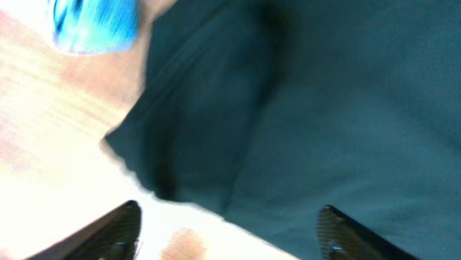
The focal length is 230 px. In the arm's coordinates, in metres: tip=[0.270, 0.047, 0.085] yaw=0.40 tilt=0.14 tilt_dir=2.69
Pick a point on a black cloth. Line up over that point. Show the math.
Black cloth: pixel (293, 118)
Spot straight below the gripper: (241, 131)
Error right in the picture ≈ 0.040 m
Error up in the picture ≈ 0.012 m
Picture right, in the arm's axes = (cos(yaw), sin(yaw)) = (cos(0.40), sin(0.40)) = (0.921, 0.389)
Picture up, in the arm's axes = (-sin(yaw), cos(yaw)) = (-0.389, 0.921)
Move = error right · picture right + error up · picture up = 0.040 · (0.921, 0.389) + 0.012 · (-0.389, 0.921) = (0.032, 0.027) m
New position = tip + move = (0.270, 0.047) + (0.032, 0.027) = (0.302, 0.074) m
Length of the move = √(0.032² + 0.027²) = 0.042 m
Lined up to begin with (within 0.02 m)? 0.042 ≥ 0.02, so no
